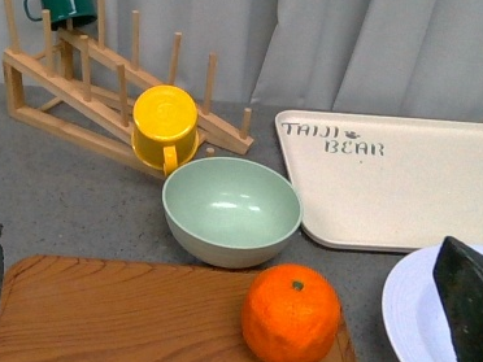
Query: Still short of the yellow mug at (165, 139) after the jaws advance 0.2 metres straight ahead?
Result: Yes
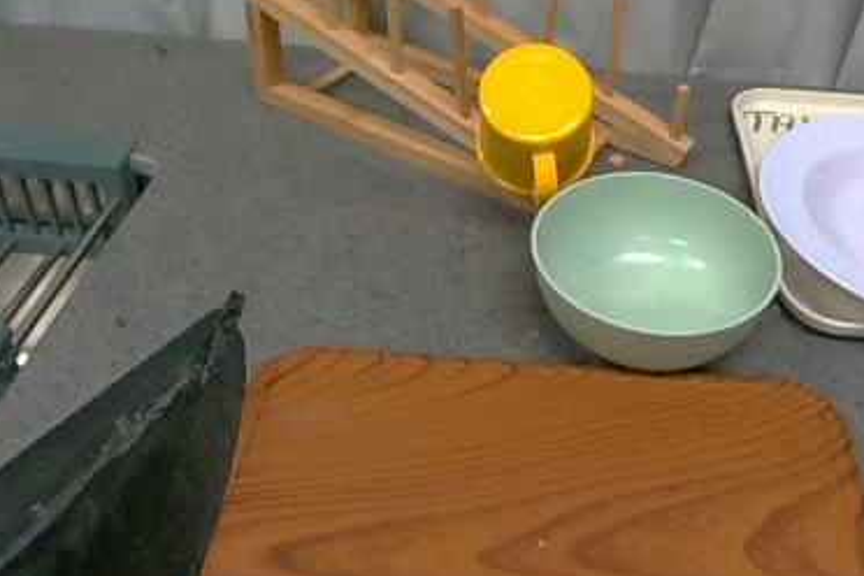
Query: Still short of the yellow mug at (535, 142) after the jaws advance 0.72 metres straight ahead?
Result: No
